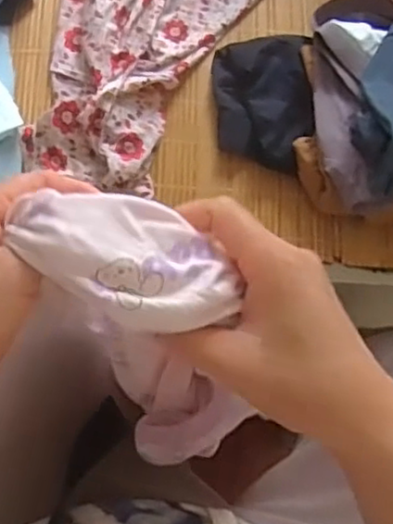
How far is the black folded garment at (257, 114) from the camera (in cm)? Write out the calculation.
Endpoints: (282, 34), (282, 174)
Physical span ≈ 15.2 cm
Apparent span = 174 - 34 = 140 px
Focal length ≈ 660 px
Depth = focal length · physical span / apparent span = 660 · 15.2 / 140 = 71.7 cm
